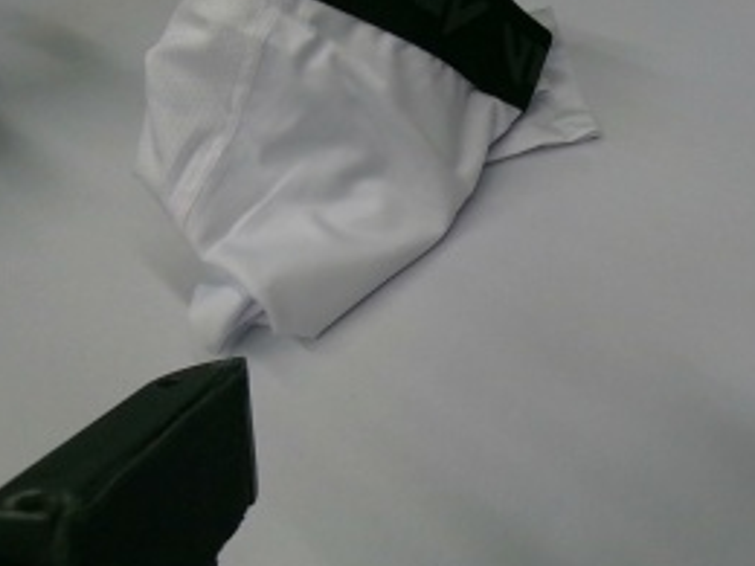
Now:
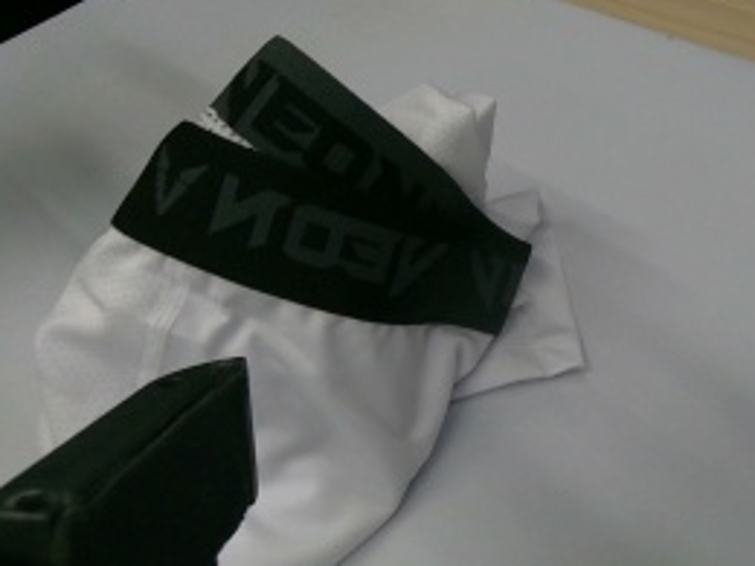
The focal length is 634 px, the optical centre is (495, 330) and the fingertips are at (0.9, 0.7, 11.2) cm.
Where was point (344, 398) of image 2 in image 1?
[407, 115]
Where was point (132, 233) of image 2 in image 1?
out of view
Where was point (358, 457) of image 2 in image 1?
[415, 180]
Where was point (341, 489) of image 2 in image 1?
[400, 207]
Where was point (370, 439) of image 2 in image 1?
[425, 163]
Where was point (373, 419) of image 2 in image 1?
[428, 143]
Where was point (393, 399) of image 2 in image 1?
[444, 131]
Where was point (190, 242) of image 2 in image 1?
out of view
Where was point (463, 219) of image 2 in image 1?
out of view
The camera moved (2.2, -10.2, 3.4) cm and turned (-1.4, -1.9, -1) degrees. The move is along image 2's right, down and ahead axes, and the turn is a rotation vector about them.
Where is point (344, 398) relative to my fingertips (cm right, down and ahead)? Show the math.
Same point in image 1: (407, 115)
Lens distortion: small
Corrected for the turn = (407, 115) rotated by (1.4, 1.9, 1) degrees = (432, 97)
Parallax in y = 97 − 398 = -301 px
Pixels from centre = 97 − 330 = -233 px
Depth = (focal length × move down − pixels from centre × move ahead) / parallax = (634 × (-10.2) − (-233) × 3.4) / (-301) = (-6466.8 − (-792.2)) / (-301) = -5674.6 / (-301) = 18.9 cm
Right of the camera = (x − centre x) × depth / focal length = (344 − 495) × 18.9 / 634 = -4.5 cm
Down from the camera = (y − centre y) × depth / focal length = (398 − 330) × 18.9 / 634 = 2.0 cm
From the fingertips = (right, down, depth) − fingertips = (-4.5, 2.0, 18.9) − (0.9, 0.7, 11.2) = (-5.4, 1.3, 7.7) cm
Would closing now pinch that exact spot? no
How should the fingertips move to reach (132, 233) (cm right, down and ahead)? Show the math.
Same point in image 1: out of view, so can't triangulate
Estimated depth ≈ 16.9 cm
Right of the camera = (x − centre x) × depth / focal length = (132 − 495) × 16.9 / 634 = -9.7 cm
Down from the camera = (y − centre y) × depth / focal length = (233 − 330) × 16.9 / 634 = -2.6 cm
From the fingertips = (right, down, depth) − fingertips = (-9.7, -2.6, 16.9) − (0.9, 0.7, 11.2) = (-10.6, -3.3, 5.7) cm
Would closing now pinch that exact spot? no
